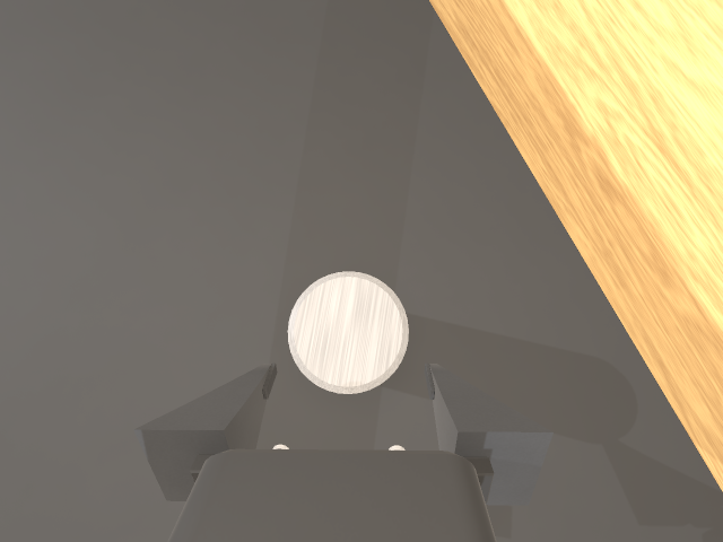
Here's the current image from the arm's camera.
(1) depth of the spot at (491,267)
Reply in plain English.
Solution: 315 millimetres, roughly.
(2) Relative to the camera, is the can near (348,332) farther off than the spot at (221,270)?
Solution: nope
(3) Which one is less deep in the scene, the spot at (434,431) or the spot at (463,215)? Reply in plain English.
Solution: That would be the spot at (434,431).
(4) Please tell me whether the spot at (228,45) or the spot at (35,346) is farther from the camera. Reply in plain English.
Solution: The spot at (228,45) is deeper.
